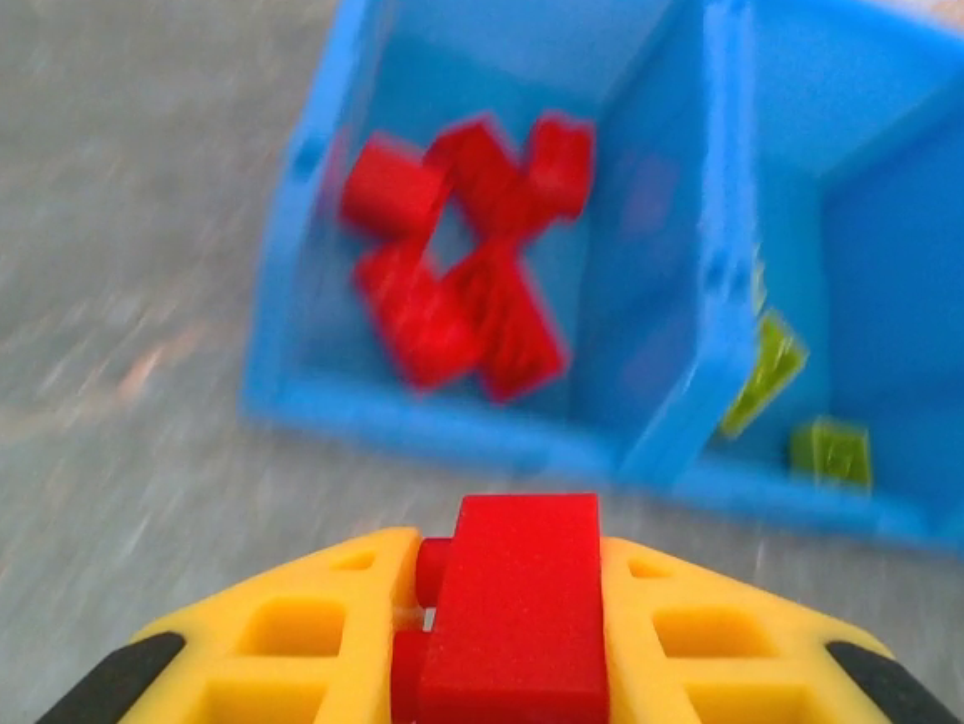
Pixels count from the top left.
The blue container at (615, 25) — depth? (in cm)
About 32.6 cm

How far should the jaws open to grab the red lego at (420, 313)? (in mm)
About 37 mm

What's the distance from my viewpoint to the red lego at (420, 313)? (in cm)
About 28.7 cm

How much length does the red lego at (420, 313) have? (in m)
About 0.066 m

